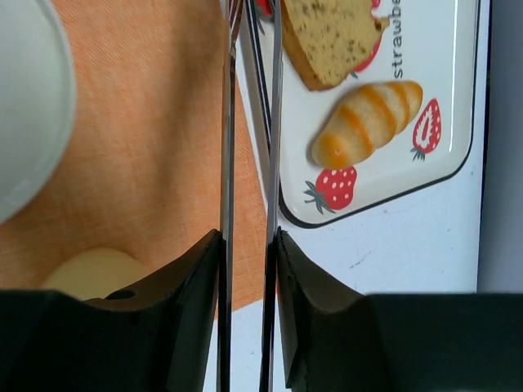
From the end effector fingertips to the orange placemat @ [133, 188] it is 5 inches.
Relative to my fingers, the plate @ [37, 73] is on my left.
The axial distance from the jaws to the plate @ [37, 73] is 4 inches.
